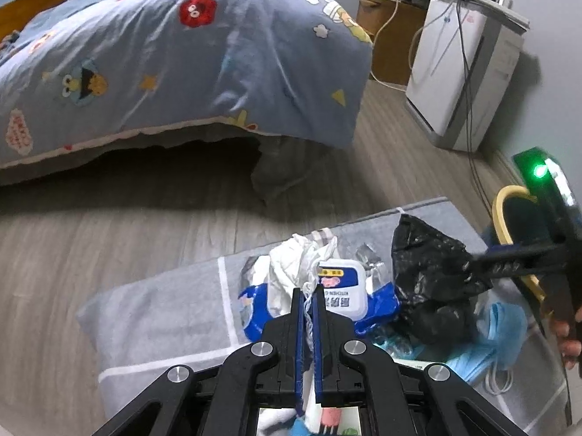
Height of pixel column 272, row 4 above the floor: 214 millimeters
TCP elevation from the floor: 138 millimeters
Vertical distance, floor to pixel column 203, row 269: 0 millimeters
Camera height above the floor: 262 millimeters
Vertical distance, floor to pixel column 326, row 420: 49 millimeters
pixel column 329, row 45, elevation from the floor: 141 millimeters
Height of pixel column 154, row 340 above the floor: 0 millimeters
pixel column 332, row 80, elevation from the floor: 71 millimeters
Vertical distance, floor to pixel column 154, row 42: 158 millimeters
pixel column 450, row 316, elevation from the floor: 56 millimeters
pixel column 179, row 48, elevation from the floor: 138 millimeters
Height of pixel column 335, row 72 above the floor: 88 millimeters
